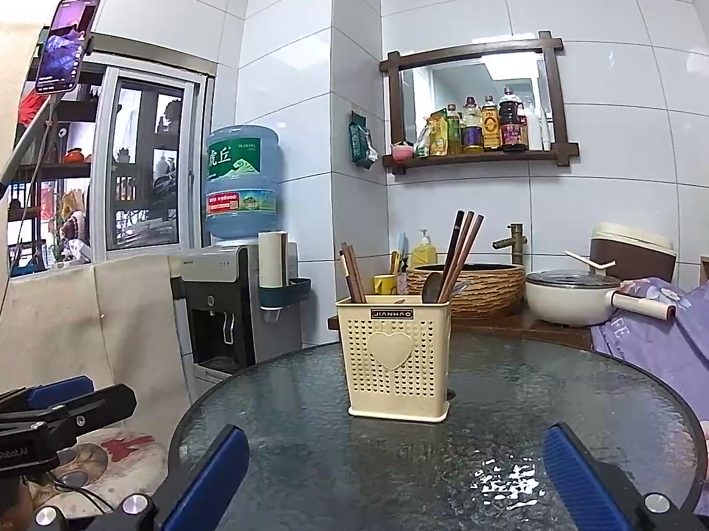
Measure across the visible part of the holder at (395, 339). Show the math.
Actual span ≈ 13.4 cm
Edge pixels: (344, 359), (447, 359)
Span in the image = 447 − 344 = 103 px
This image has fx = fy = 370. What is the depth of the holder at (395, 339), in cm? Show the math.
Distance = focal length × actual span / span in the image = 370 × 13.4 / 103 = 48.1 cm
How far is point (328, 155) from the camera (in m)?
1.132
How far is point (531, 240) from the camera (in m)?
1.295
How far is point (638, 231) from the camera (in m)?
0.957
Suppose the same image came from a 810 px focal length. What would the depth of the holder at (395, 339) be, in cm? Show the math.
Distance = focal length × actual span / span in the image = 810 × 13.4 / 103 = 105.4 cm
